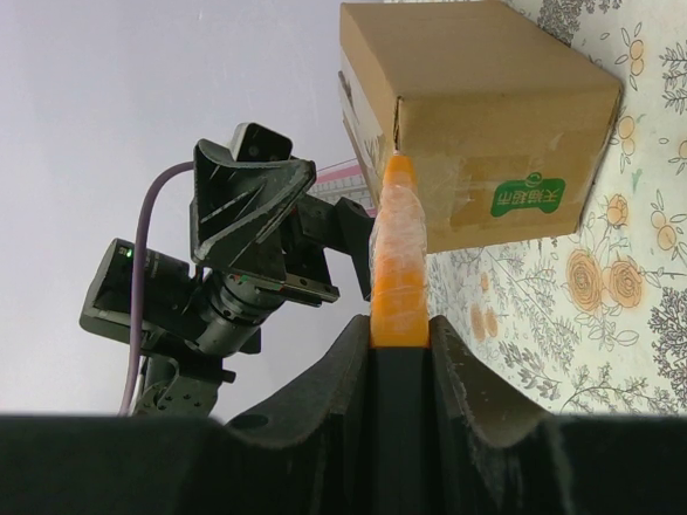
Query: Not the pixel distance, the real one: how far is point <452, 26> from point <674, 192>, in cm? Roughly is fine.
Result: 17 cm
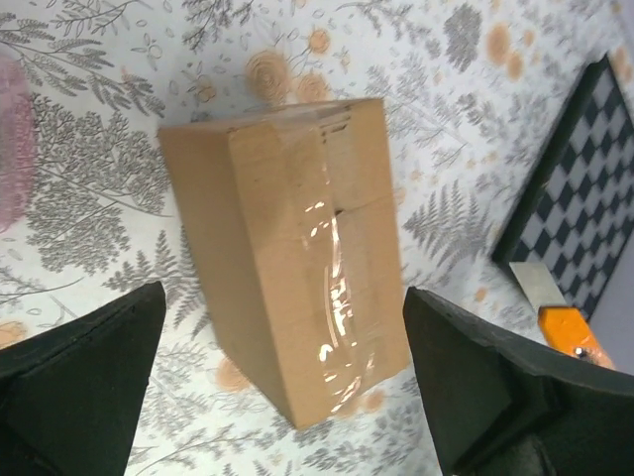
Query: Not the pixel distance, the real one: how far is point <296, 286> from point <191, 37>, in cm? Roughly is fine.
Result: 19 cm
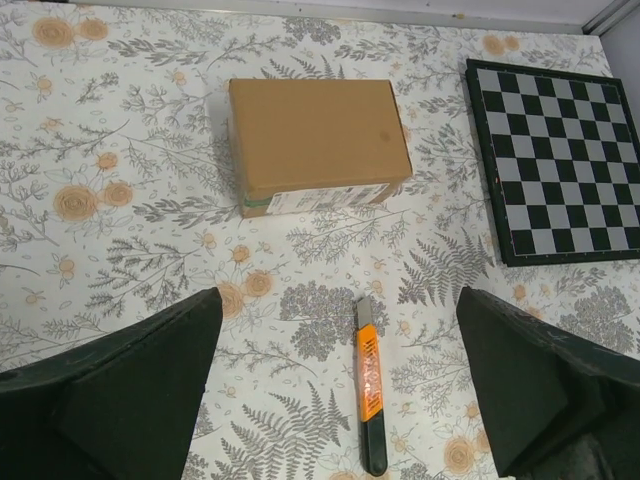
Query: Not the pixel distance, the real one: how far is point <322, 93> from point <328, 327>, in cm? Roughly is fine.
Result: 26 cm
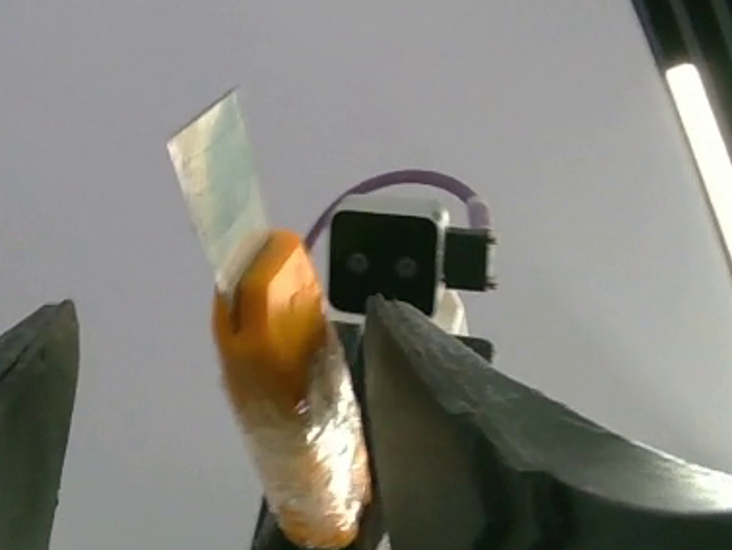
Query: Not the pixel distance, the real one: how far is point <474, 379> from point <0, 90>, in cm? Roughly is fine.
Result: 77 cm
